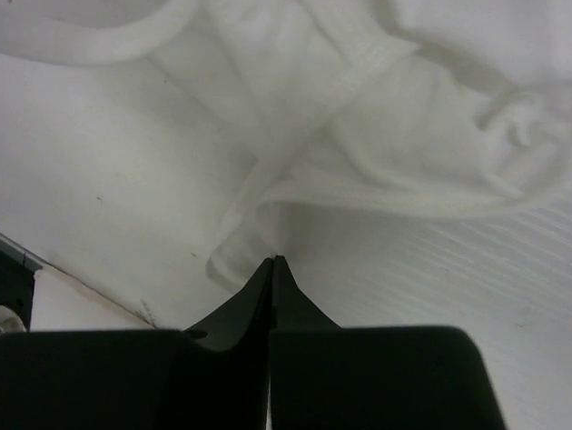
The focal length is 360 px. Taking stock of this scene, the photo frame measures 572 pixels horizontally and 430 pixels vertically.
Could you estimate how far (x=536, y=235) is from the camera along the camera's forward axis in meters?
0.12

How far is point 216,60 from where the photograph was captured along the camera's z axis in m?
0.14

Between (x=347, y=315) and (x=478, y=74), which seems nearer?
(x=478, y=74)

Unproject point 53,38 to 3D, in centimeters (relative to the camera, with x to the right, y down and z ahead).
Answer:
(-10.6, -8.0, 16.2)

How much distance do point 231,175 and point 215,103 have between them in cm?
2.9

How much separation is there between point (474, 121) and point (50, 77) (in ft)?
0.60

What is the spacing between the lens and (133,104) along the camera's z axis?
0.16 metres

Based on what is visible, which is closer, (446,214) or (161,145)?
(446,214)

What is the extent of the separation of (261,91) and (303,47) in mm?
22

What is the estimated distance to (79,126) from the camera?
17.0 cm

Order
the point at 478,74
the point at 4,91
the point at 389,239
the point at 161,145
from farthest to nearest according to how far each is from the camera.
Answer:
the point at 4,91 > the point at 161,145 > the point at 389,239 > the point at 478,74

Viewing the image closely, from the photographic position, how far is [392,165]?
12.8cm

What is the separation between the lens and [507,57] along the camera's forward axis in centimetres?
10.8

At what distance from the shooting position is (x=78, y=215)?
0.609 feet

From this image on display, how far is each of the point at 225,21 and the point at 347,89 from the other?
0.05 meters

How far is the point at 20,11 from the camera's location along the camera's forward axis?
16.4 centimetres

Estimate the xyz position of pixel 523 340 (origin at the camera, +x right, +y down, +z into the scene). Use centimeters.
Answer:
(8.6, 4.5, 12.7)

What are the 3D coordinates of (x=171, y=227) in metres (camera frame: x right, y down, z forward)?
(-0.054, 0.006, 0.167)

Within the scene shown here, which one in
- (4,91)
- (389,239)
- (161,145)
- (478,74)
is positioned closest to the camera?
(478,74)

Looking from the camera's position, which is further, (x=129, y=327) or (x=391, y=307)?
(x=129, y=327)

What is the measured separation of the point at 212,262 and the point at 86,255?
0.08 meters

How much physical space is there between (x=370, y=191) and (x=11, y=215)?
202mm

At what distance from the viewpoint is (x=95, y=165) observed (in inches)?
6.80
